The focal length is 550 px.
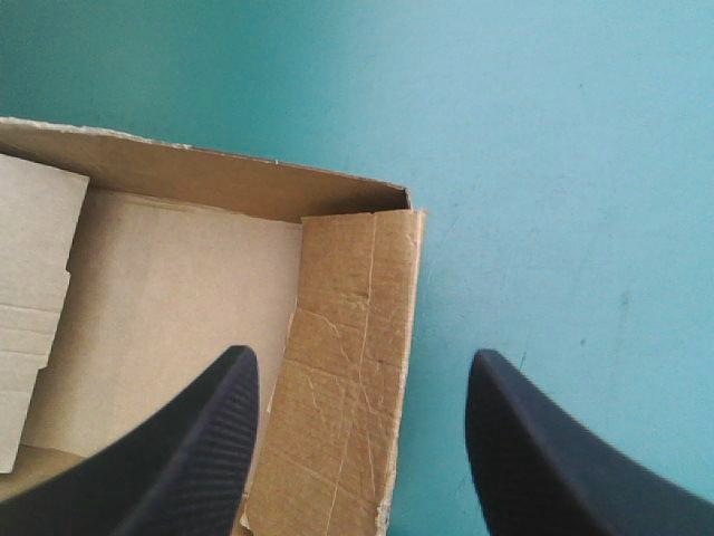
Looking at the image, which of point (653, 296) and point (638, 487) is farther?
point (653, 296)

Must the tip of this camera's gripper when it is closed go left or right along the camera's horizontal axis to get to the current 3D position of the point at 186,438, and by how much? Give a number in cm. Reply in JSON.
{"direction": "left", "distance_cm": 2.6}

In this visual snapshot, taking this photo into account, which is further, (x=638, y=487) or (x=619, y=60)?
(x=619, y=60)

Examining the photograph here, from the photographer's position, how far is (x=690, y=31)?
0.362m

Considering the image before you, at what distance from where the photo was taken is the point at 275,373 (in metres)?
0.336

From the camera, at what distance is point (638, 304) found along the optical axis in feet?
1.108

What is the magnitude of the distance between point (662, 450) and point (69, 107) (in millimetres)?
440

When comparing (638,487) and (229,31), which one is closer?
(638,487)

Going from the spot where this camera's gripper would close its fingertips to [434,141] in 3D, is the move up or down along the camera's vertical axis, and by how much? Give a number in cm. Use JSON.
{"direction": "up", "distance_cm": 9.9}

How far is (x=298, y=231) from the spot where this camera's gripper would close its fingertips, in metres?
0.237

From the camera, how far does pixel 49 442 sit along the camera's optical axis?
34.2 cm

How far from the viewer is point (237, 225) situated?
13.99 inches

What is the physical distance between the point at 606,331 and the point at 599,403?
43 millimetres

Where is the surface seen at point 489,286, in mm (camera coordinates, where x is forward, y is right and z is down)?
(348, 84, 28)

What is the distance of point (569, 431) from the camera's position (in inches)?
3.39

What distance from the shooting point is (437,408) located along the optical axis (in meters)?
0.339

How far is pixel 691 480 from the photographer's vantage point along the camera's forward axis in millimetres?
319

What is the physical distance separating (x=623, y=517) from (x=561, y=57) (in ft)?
1.170

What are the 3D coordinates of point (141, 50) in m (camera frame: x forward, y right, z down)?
(0.393, -0.152, -0.135)

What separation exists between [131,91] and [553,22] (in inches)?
11.53

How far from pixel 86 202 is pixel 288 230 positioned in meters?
0.134

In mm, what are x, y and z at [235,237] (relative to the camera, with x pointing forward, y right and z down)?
(354, -77, -3)

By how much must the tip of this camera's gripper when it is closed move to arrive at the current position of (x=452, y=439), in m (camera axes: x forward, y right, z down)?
(0.213, 0.057, 0.087)

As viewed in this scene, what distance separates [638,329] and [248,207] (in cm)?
24.7

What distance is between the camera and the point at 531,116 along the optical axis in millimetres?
363
